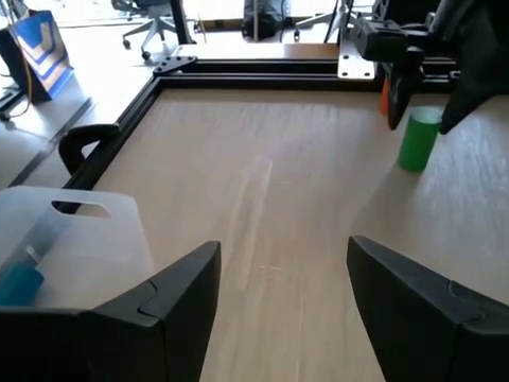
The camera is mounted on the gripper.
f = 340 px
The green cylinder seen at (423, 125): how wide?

I'd estimate 0.030 meters.

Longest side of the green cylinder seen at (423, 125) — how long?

Around 0.069 meters long.

